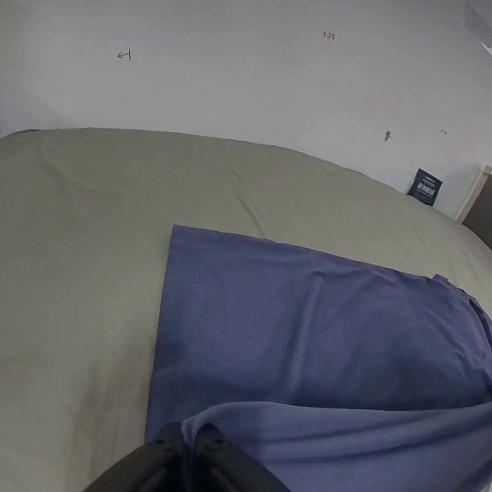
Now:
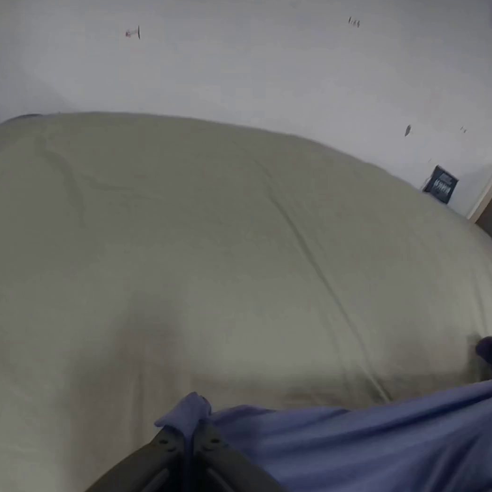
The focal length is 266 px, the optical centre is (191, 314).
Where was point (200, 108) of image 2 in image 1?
[187, 123]
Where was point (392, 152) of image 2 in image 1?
[373, 158]
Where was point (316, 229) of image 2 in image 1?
[282, 224]
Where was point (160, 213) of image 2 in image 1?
[140, 213]
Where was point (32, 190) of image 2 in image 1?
[31, 195]
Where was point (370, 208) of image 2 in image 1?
[342, 207]
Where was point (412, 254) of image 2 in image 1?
[382, 246]
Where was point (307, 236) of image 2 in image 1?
[273, 230]
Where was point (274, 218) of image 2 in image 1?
[243, 215]
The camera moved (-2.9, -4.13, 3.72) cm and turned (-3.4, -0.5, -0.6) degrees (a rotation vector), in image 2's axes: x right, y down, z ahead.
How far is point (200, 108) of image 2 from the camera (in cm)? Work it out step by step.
Match in image 1: (187, 123)
Lens distortion: too large to triangulate
Depth ≈ 68.0 cm
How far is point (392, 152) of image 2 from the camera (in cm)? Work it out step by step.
Match in image 1: (373, 158)
Lens distortion: too large to triangulate
Depth ≈ 67.5 cm
